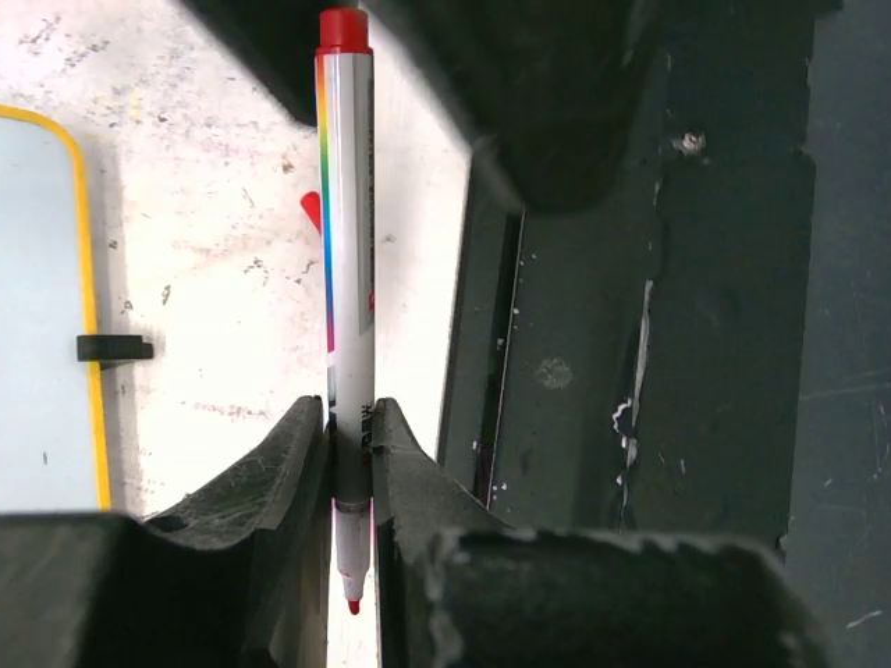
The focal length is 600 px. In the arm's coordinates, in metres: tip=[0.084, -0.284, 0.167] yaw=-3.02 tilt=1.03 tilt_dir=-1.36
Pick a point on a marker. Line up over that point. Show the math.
Marker: at (343, 52)
Spot straight below the gripper: (409, 417)
Error right in the image ≈ 0.008 m (measured in the arm's xy plane; from this camera angle, the point appears left of the landing spot)
Error up in the image ≈ 0.062 m
Image right, in the arm's axes = (cos(yaw), sin(yaw)) = (cos(-3.02), sin(-3.02)) = (-0.993, -0.121)
Image up, in the arm's axes = (-sin(yaw), cos(yaw)) = (0.121, -0.993)
Move = error right × image right + error up × image up = 0.008 × (-0.993, -0.121) + 0.062 × (0.121, -0.993) = (0.000, -0.063) m
Goal = tip + move = (0.084, -0.284) + (0.000, -0.063) = (0.084, -0.347) m
Distance to move = √(0.000² + (-0.063)²) = 0.063 m
Lined up before moving (within 0.02 m)? 0.063 ≥ 0.02, so no
